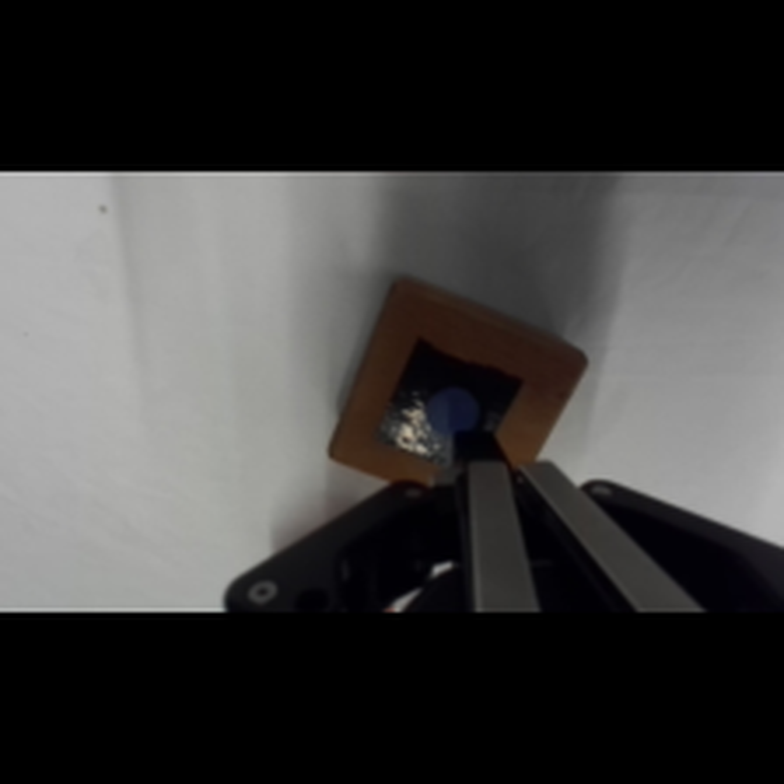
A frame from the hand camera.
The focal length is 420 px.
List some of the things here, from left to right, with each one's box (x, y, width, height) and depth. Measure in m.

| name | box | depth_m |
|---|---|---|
| brown wooden square block | [329, 280, 259, 203] | 0.185 |
| blue round object | [427, 388, 53, 50] | 0.191 |

